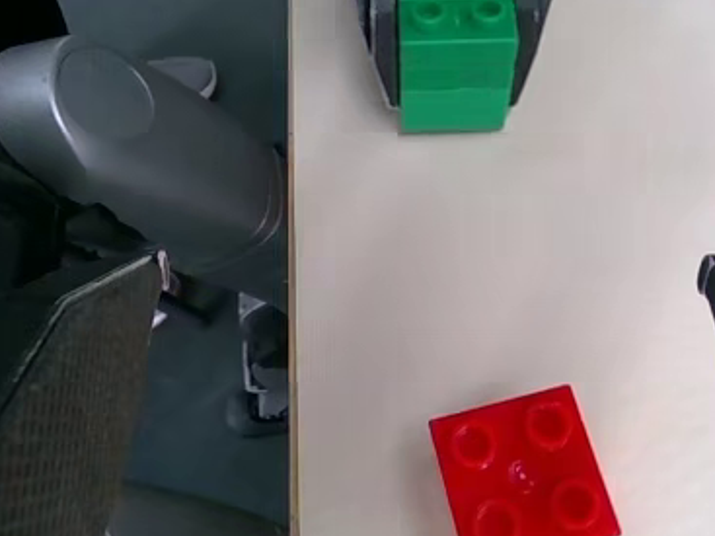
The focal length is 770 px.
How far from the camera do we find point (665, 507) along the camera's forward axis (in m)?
0.179

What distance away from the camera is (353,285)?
0.698 ft

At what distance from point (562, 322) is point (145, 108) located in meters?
0.274

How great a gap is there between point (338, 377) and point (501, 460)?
5.9cm

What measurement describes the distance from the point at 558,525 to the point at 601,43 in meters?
0.158

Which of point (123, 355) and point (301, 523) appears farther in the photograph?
point (301, 523)

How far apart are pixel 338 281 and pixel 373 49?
6.5 centimetres

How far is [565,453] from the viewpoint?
15.3 centimetres

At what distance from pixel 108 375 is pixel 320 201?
145 mm

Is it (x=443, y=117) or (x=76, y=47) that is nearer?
(x=443, y=117)

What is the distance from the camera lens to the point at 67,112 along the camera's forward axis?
0.376 meters

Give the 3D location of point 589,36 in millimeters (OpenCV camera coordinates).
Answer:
(75, -75, 243)

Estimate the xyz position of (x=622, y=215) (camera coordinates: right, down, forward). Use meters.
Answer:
(0.074, -0.015, 0.214)

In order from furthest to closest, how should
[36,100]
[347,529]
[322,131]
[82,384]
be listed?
[36,100], [322,131], [347,529], [82,384]

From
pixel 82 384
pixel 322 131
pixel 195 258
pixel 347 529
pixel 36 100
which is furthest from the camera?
pixel 195 258

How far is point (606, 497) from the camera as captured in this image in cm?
14.9

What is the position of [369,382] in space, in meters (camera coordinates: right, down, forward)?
(0.003, 0.029, 0.201)

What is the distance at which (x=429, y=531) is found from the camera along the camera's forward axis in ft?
0.600

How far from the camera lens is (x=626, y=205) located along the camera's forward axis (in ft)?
0.707

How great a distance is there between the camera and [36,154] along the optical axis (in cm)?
38.0

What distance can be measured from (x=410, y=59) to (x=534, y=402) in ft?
0.313

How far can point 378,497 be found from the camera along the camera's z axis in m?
0.187

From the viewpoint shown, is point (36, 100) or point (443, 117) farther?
point (36, 100)
